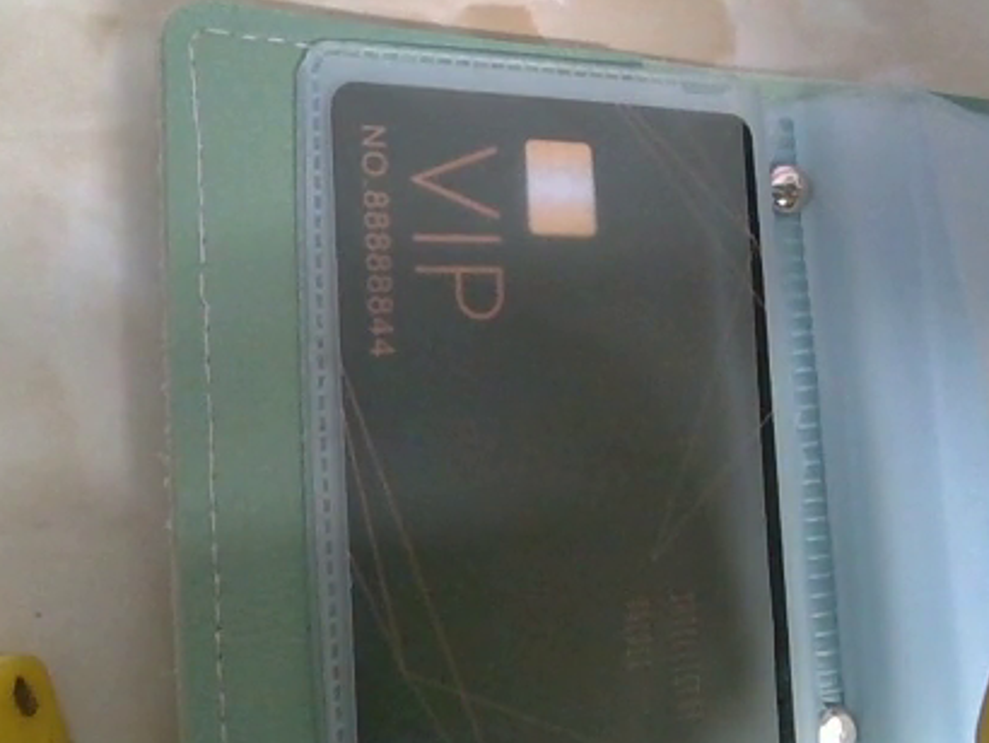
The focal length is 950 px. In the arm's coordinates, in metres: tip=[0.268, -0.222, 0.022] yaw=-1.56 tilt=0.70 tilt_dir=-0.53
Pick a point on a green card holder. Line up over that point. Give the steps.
Green card holder: at (240, 486)
Going straight down, the gripper lands at: (483, 677)
Offset right in the picture ≈ -0.026 m
Offset up in the picture ≈ 0.020 m
Picture right, in the arm's axes = (cos(yaw), sin(yaw)) = (cos(-1.56), sin(-1.56)) = (0.011, -1.000)
Picture up, in the arm's axes = (-sin(yaw), cos(yaw)) = (1.000, 0.011)
Move = offset right · picture right + offset up · picture up = -0.026 · (0.011, -1.000) + 0.020 · (1.000, 0.011) = (0.020, 0.026) m
Target = tip + move = (0.268, -0.222) + (0.020, 0.026) = (0.288, -0.196) m
Distance to move = √(0.020² + 0.026²) = 0.033 m
Already lined up (within 0.02 m)? 0.033 ≥ 0.02, so no
